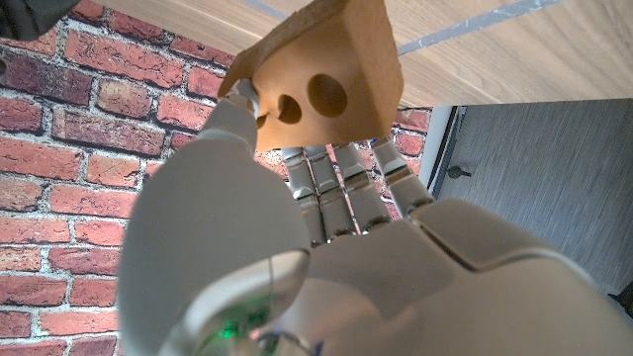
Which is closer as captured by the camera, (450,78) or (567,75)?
(567,75)

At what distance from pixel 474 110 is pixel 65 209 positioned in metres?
2.094

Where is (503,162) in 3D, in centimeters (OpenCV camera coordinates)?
(119.7, -11.9, 136.9)

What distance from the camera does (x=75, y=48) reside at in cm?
40.1

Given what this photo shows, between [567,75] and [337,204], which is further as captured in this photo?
[567,75]

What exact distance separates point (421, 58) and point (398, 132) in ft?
1.338

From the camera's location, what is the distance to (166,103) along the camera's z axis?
0.461 m

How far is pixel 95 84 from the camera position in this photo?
420 millimetres

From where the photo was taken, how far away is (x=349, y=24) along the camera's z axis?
6.7 centimetres

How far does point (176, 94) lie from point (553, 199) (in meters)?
1.721

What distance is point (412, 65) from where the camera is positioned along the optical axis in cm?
31.1

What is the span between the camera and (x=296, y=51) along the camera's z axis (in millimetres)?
79

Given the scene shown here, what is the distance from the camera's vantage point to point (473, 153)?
1.541 m

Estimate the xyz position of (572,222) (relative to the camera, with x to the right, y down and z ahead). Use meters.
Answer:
(1.287, 0.175, 1.089)

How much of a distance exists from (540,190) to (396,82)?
5.419 feet

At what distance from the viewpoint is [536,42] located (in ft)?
0.656

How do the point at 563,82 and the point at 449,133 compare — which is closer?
the point at 563,82

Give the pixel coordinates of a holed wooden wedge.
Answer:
(326, 73)
